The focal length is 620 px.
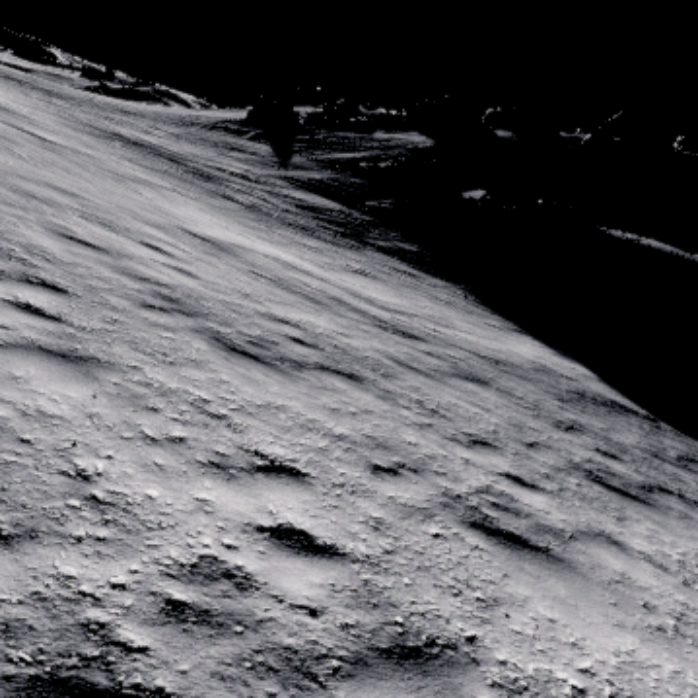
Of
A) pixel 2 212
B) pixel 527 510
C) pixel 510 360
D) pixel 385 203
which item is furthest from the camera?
pixel 385 203

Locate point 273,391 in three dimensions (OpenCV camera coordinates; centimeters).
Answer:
(-86, 53, 720)

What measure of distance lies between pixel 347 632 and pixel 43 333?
14.2 ft

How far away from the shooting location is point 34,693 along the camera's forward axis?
243 centimetres

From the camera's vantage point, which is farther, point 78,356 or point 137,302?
point 137,302

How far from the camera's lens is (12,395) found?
4.73 m

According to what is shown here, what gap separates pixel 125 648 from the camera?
2.82m

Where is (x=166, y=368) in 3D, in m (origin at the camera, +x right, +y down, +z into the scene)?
(-1.89, 0.24, 6.58)

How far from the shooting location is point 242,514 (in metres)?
4.36

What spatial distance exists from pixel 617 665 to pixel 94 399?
461 centimetres

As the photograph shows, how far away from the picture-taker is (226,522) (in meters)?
4.18

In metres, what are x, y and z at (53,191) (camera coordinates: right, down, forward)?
(-5.94, -3.08, 13.33)

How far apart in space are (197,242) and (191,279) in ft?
13.1

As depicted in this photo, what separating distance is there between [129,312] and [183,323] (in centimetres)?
72

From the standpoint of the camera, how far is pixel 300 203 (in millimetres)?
28393

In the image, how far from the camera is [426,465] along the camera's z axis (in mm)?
6845

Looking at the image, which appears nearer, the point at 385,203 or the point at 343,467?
the point at 343,467

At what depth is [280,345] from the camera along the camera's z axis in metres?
9.30

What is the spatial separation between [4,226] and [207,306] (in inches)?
118

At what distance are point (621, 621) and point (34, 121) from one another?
2510 centimetres

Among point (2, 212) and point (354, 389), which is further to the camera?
point (2, 212)

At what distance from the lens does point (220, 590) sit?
347cm

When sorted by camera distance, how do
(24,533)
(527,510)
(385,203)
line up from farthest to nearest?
(385,203) > (527,510) > (24,533)
